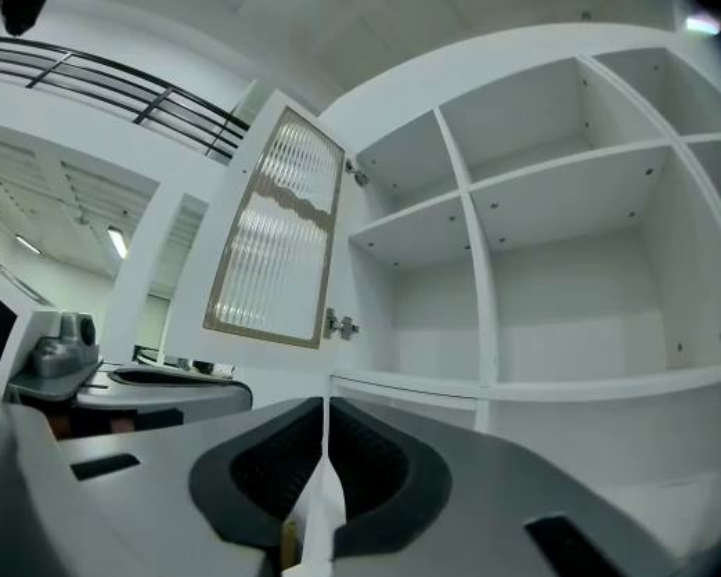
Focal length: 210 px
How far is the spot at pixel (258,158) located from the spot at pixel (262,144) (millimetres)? They're about 42 mm apart.
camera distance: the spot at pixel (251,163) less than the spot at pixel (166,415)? no
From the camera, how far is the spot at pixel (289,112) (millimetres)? Roughly 423 mm.
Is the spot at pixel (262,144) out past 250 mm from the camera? yes
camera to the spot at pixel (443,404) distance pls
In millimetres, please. The spot at pixel (443,404) sits about 263 mm away.
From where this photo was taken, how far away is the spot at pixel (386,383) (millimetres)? Roughly 316 mm from the viewpoint.
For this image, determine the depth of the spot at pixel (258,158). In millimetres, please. Its depth is about 341 mm.
